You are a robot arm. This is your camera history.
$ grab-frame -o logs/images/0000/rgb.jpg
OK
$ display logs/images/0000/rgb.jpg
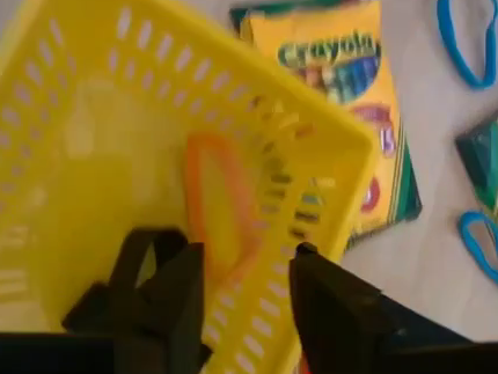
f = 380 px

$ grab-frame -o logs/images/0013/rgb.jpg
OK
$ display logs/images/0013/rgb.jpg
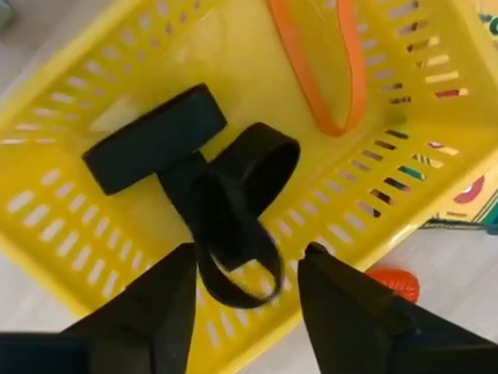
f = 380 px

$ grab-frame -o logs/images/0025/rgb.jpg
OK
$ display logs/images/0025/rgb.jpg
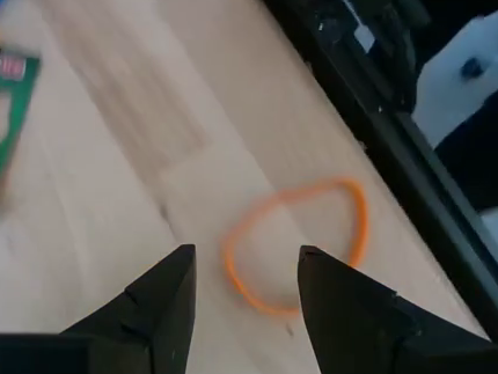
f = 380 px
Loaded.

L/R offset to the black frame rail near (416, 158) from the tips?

Right 0.09m

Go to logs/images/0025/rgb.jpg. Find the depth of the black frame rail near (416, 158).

0.17m

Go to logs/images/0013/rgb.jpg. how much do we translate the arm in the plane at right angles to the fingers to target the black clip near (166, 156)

Left 0.03m, up 0.02m

